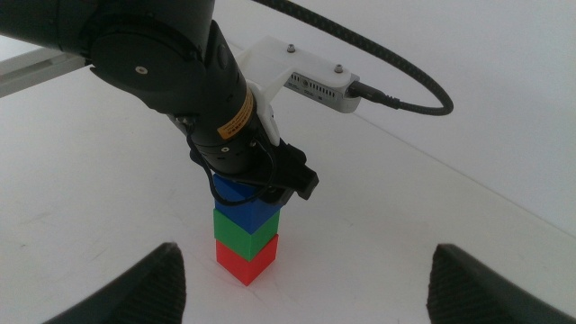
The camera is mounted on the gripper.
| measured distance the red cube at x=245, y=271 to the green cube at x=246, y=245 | 5.3 cm |
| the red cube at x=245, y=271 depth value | 46.0 cm |
